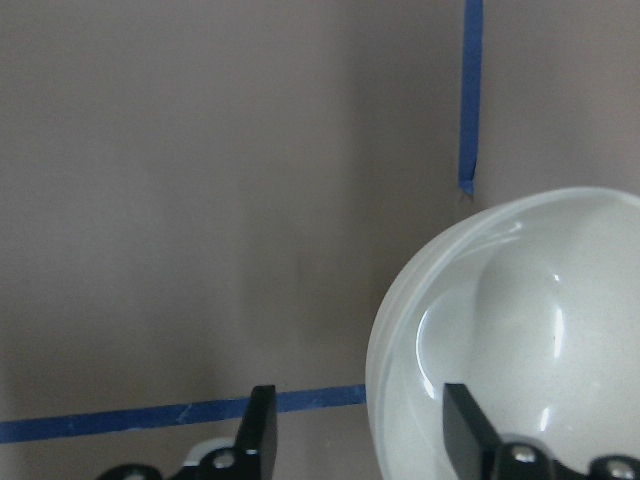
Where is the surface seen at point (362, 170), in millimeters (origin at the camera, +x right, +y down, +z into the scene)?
(18, -33, 215)

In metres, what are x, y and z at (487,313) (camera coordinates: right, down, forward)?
(0.085, 0.037, 0.238)

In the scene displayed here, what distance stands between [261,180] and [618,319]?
0.18 meters

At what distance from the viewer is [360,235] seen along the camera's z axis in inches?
8.63

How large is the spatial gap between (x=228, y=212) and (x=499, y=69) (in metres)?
0.15

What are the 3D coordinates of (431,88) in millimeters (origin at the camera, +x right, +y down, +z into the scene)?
(51, -72, 217)

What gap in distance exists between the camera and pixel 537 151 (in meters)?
0.23

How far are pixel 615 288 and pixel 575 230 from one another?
0.120 feet

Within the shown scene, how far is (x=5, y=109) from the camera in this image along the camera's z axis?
7.19 inches

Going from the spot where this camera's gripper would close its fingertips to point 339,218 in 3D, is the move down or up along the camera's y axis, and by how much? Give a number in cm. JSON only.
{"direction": "up", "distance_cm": 6.8}

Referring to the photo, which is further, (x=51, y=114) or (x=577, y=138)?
(x=577, y=138)

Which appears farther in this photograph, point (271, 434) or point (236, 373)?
point (236, 373)

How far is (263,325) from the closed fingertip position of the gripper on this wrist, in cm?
7.1

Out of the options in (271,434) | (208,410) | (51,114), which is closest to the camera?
(271,434)

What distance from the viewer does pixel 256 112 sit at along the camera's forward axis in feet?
0.66

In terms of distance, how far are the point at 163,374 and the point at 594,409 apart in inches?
8.03

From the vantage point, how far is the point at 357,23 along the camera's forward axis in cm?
20.6

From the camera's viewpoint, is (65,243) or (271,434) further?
(65,243)

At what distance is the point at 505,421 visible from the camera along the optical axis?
0.778 ft

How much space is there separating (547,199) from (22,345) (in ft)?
0.71

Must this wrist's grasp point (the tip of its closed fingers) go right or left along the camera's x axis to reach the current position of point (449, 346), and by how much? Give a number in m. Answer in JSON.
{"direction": "right", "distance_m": 0.052}

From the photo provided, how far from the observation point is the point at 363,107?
211 mm

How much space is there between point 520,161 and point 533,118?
2.2 centimetres

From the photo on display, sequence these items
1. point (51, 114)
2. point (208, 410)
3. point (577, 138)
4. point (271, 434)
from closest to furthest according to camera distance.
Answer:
point (271, 434), point (51, 114), point (208, 410), point (577, 138)

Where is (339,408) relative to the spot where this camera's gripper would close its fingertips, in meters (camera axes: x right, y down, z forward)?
(-0.004, 0.025, 0.069)

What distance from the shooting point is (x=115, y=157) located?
0.633 ft

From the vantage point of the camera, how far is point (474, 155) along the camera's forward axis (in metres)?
0.23
